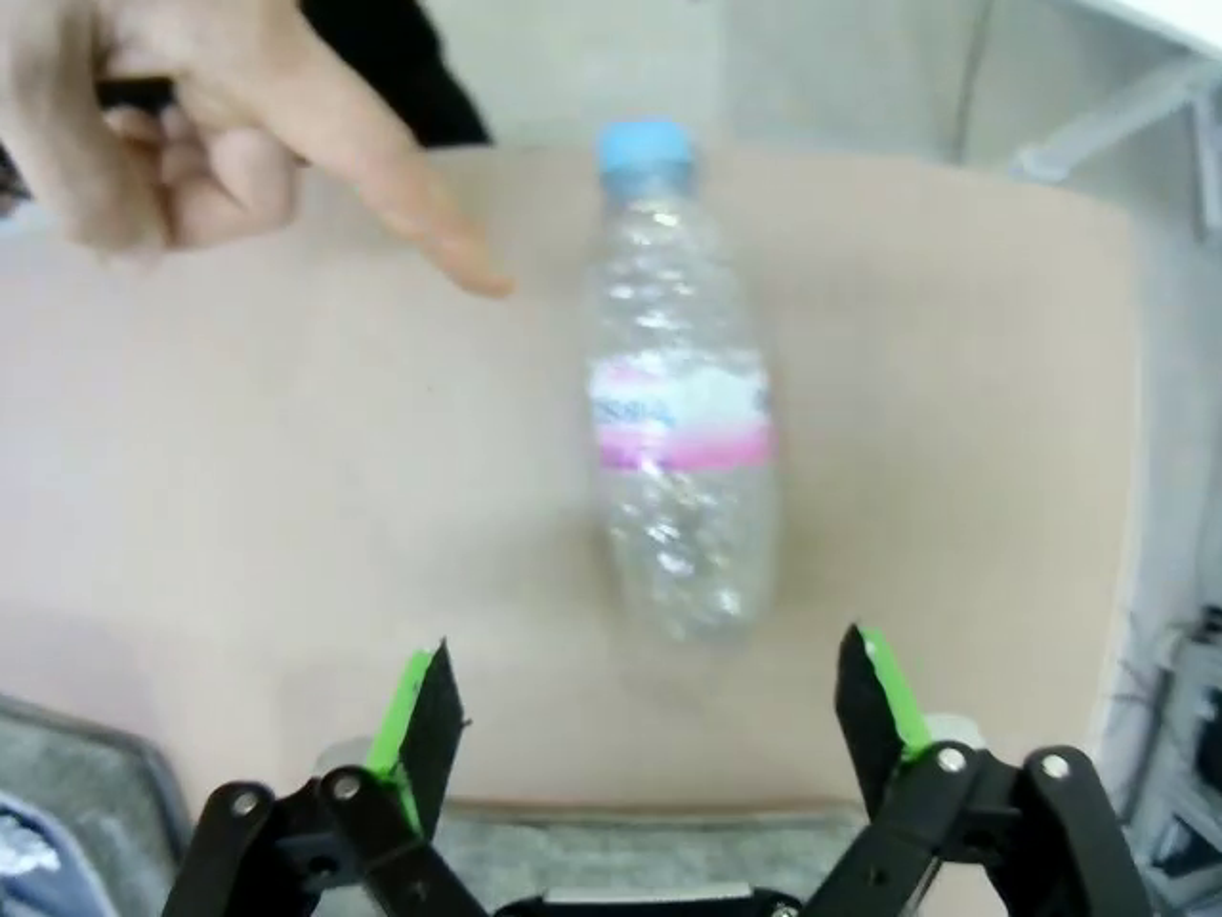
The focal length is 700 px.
**How broad is the bottle at (684,440)? Roughly is fine. Tell me briefly.**
Roughly 0.06 metres.

